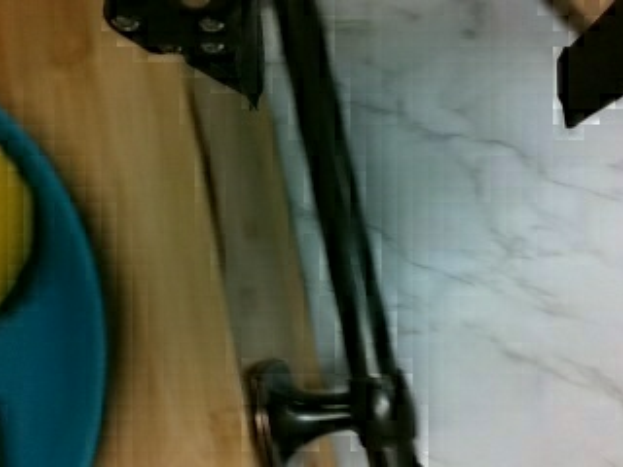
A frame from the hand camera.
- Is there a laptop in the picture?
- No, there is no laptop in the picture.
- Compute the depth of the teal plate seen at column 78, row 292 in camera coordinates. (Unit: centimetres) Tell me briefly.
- 22.7 centimeters, roughly.
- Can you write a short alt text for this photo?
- A close view of a dark metal bar handle between a wooden surface and a white marble-patterned one.
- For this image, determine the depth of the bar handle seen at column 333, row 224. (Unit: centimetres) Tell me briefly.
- It's about 26.3 centimeters away.
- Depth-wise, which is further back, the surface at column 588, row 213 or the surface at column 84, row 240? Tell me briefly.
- The surface at column 588, row 213 is further away.
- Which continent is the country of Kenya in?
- Kenya is in Africa.
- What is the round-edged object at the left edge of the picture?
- A blue plate or dish
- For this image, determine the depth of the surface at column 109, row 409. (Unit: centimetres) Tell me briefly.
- The depth is 24.0 centimeters.
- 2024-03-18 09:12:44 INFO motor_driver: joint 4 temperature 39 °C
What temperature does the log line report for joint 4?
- The log line reports 39 °C for joint 4.
